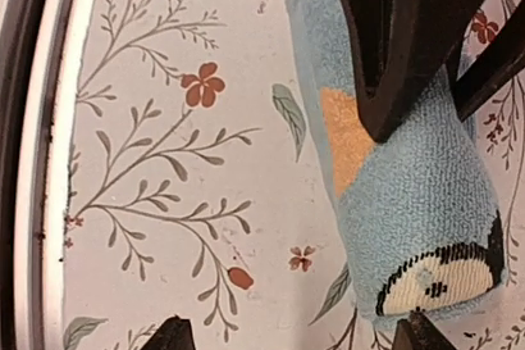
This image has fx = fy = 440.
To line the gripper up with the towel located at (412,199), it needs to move 3 cm right.
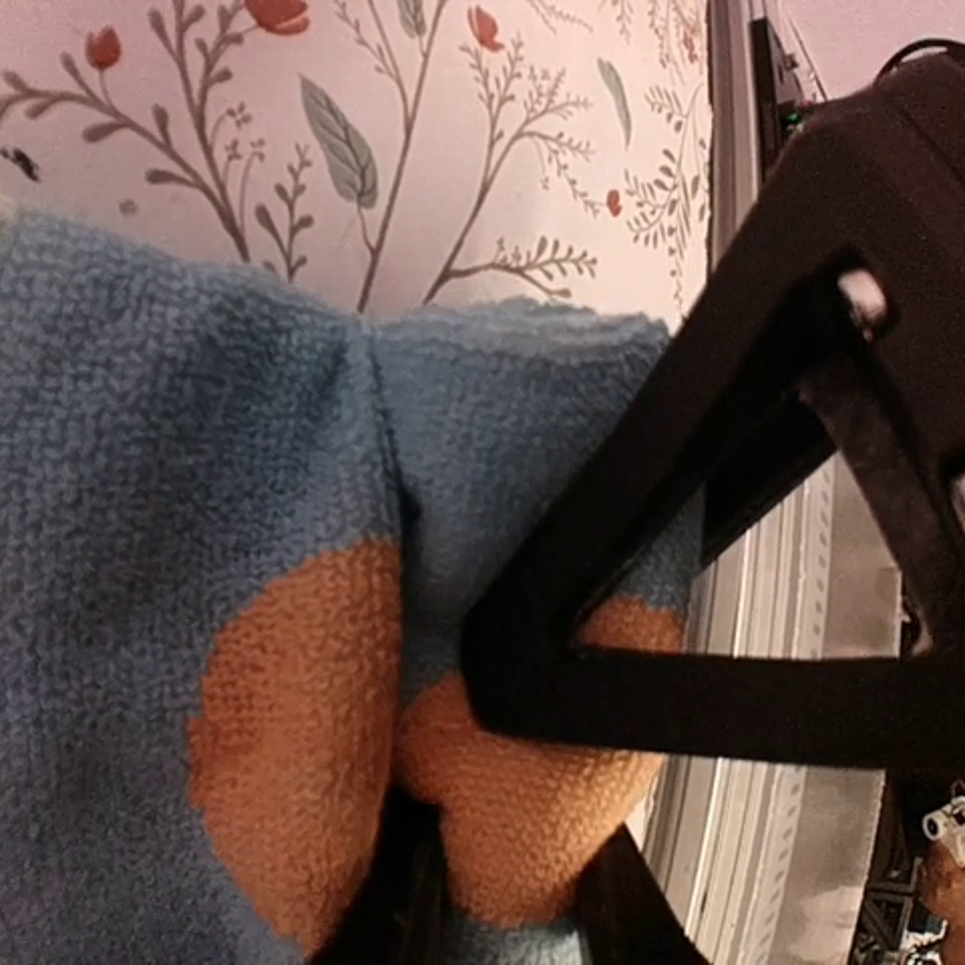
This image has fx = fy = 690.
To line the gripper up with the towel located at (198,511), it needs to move 3 cm left.
